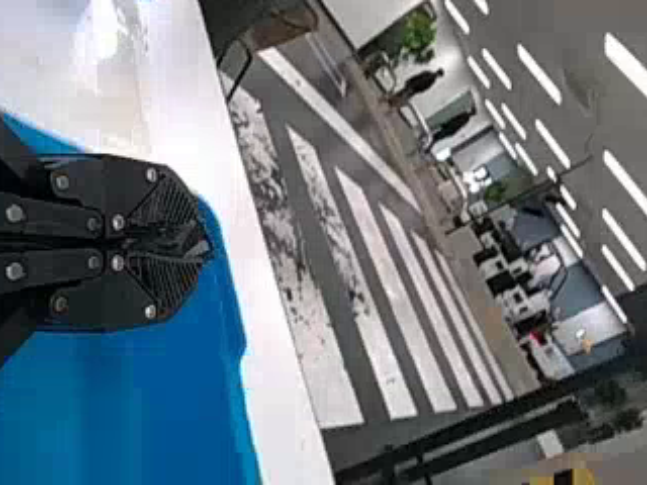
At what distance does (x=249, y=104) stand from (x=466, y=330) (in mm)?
3799

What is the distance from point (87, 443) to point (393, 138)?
743.2 centimetres

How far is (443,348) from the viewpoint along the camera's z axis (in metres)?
3.967

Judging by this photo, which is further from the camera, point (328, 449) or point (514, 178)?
point (514, 178)

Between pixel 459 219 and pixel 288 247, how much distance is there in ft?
18.347

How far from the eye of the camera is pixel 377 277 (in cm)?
341.4

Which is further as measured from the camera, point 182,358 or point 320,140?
point 320,140

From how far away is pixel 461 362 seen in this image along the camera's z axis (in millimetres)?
4288

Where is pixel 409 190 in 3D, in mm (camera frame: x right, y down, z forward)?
(1356, -813, 6863)

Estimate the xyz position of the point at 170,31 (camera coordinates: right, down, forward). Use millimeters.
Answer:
(-216, -300, 628)

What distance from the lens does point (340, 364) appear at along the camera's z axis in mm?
2202

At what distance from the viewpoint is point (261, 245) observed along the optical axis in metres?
0.523

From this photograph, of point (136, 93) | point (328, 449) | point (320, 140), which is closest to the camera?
point (136, 93)

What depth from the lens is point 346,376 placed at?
2190 mm

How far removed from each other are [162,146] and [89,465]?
0.315 metres

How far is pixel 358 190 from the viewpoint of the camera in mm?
4285

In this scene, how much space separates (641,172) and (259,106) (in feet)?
14.537

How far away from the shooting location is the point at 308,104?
4.374 meters

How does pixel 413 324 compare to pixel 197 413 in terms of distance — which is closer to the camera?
pixel 197 413

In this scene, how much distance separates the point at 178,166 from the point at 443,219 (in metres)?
7.294

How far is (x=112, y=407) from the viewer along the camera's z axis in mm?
268

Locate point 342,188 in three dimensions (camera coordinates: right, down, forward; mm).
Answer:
(172, -473, 3872)

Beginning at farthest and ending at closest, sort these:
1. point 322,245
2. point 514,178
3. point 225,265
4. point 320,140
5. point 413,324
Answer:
point 514,178 → point 320,140 → point 413,324 → point 322,245 → point 225,265
